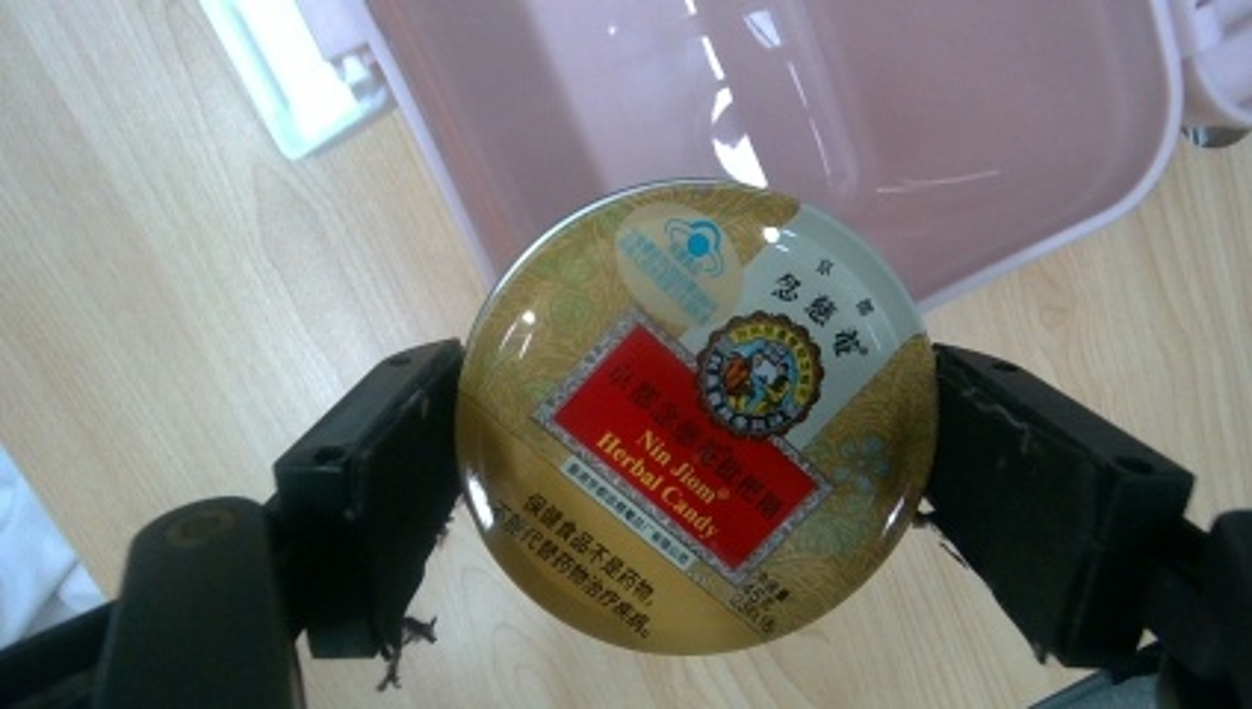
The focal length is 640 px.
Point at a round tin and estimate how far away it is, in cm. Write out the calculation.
Position in the image: (698, 403)
Edge pixels: (459, 416), (934, 416)
Apparent size = 934 - 459 = 475 px
Physical size ≈ 6.4 cm
Depth = focal length · physical size / apparent size = 640 · 6.4 / 475 = 8.6 cm
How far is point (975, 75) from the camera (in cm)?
18.7
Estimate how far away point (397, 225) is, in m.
0.24
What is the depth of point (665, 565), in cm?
8.7
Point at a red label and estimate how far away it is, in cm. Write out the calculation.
Position in the image: (724, 483)
Edge pixels: (596, 370), (774, 531)
Apparent size = √((774 - 596)² + (531 - 370)²) = 240 px
Physical size ≈ 3.3 cm
Depth = focal length · physical size / apparent size = 640 · 3.3 / 240 = 8.8 cm
